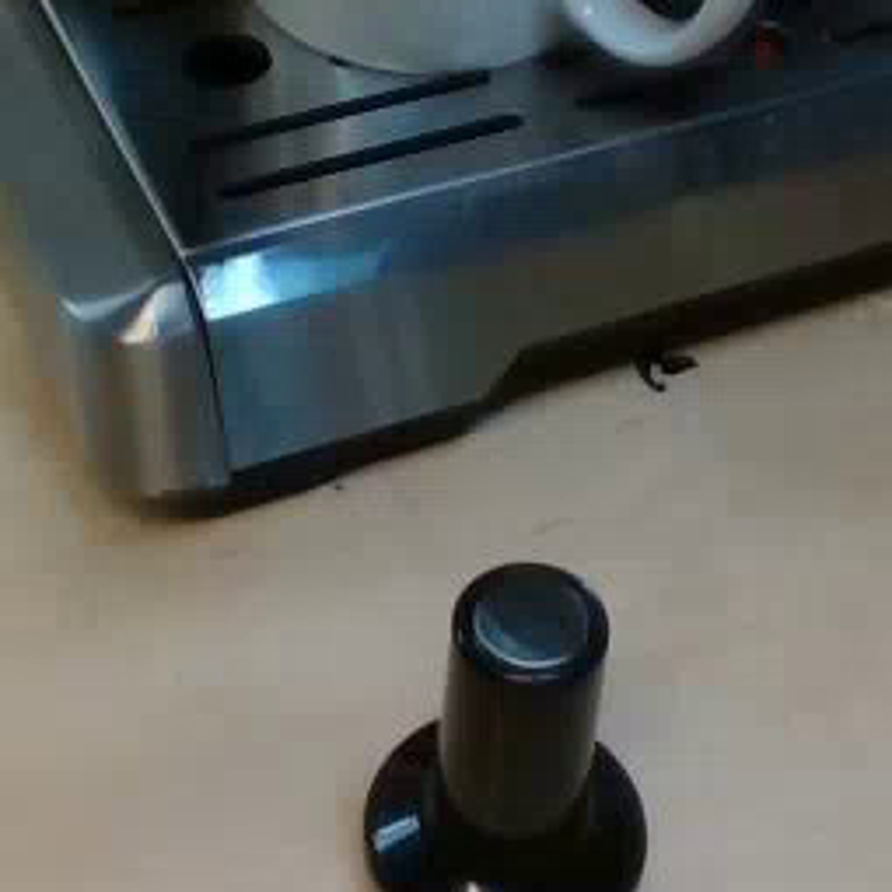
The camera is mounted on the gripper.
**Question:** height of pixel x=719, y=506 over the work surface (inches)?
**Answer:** ~0.0 inches

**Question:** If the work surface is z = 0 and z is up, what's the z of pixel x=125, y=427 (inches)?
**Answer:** ~1.1 inches

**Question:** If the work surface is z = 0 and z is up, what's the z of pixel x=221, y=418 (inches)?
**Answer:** ~1.2 inches

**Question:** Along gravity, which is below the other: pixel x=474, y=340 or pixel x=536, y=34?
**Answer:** Pixel x=474, y=340

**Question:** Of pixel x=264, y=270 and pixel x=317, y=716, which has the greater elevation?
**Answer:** Pixel x=264, y=270

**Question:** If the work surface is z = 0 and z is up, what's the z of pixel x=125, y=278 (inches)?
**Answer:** ~2.1 inches

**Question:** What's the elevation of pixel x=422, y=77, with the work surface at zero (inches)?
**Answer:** ~2.2 inches

